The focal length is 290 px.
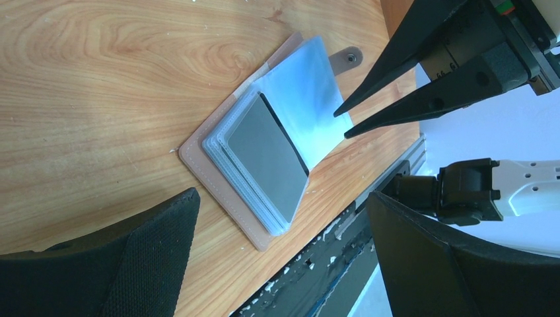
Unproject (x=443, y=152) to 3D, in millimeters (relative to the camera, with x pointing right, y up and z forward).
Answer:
(399, 23, 715)

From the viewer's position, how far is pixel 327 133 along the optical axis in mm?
273

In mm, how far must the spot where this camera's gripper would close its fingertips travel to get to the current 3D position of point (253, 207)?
53

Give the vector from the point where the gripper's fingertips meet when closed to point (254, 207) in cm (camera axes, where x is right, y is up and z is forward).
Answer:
(-2.0, -1.3, 4.7)

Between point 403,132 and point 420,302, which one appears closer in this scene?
point 420,302

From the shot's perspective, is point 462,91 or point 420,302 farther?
point 462,91

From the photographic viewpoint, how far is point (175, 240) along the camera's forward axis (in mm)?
116

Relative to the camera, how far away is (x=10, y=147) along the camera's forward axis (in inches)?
4.13

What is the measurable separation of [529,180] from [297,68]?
32.5 centimetres

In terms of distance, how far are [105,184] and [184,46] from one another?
0.289 feet

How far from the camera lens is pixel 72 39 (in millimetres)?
121

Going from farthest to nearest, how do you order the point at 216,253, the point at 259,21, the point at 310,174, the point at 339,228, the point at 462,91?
the point at 339,228
the point at 310,174
the point at 259,21
the point at 216,253
the point at 462,91

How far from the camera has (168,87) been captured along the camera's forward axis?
15.6 centimetres

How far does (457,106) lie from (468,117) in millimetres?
603

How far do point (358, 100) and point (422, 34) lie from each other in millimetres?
65

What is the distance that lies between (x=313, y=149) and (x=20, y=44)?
0.20 meters

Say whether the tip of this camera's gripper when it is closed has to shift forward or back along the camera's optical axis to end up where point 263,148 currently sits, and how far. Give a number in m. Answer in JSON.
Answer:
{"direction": "forward", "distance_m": 0.044}

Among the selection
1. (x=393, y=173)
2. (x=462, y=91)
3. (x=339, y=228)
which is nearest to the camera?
(x=462, y=91)

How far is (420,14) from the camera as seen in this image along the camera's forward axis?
15.3 centimetres

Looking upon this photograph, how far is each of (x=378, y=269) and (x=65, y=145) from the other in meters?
0.42

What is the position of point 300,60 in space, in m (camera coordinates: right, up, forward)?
(0.013, 0.085, 0.240)

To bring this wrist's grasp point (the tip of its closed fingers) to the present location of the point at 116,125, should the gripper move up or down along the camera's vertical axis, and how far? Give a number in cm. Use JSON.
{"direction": "up", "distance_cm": 3.5}

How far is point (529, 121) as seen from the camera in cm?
59.8

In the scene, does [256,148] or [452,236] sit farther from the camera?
[256,148]

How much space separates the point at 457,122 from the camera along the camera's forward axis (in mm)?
677

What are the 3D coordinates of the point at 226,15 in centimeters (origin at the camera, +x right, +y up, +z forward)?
(-3.9, 9.8, 19.1)

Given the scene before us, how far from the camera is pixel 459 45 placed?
0.16 meters
